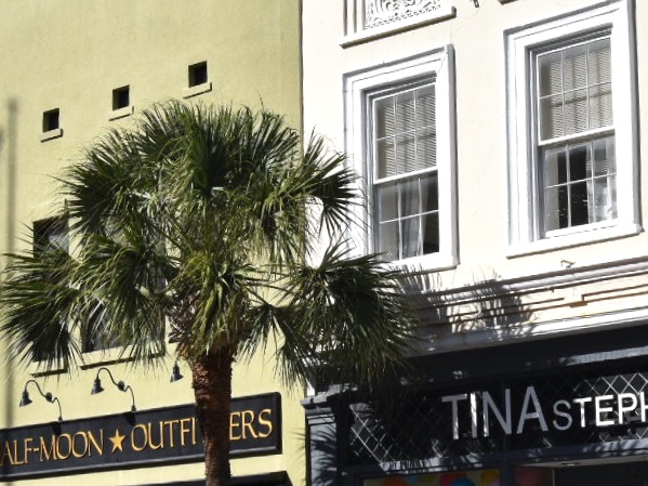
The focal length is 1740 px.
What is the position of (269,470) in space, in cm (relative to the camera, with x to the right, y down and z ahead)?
(-59, 247, 1888)

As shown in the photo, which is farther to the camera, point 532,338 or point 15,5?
point 15,5

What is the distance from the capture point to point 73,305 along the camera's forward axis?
16.1 meters

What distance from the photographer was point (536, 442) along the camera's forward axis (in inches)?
651

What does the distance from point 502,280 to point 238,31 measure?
16.6ft

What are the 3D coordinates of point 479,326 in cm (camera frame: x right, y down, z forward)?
(152, 81, 1687)

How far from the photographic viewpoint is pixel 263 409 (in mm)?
19046

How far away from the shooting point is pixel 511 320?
1661 cm

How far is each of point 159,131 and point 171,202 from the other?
35.2 inches

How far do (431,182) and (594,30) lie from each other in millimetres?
2453

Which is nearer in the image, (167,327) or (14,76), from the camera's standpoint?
(167,327)

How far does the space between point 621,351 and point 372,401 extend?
10.2 feet

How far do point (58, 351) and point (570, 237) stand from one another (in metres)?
4.96

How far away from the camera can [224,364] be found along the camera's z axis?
16.5 meters

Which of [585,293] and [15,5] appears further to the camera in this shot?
[15,5]

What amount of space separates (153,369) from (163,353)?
4.33 meters

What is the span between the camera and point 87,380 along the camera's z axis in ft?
69.7

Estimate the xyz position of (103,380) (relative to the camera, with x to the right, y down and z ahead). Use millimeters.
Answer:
(-2659, 1657, 21020)

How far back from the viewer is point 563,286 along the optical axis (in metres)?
16.2

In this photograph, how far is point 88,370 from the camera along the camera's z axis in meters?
21.2

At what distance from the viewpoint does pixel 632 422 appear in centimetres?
1579
